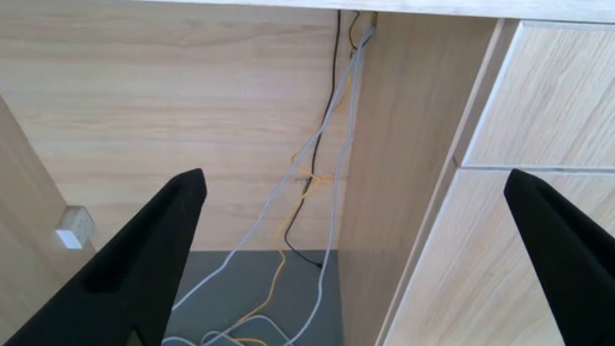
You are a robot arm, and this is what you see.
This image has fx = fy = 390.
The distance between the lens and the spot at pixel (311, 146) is 103.0 cm.
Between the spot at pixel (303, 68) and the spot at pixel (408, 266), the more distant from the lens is the spot at pixel (303, 68).
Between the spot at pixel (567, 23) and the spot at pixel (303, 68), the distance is 65.1 cm.
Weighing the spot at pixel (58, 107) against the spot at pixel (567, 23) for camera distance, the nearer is the spot at pixel (567, 23).
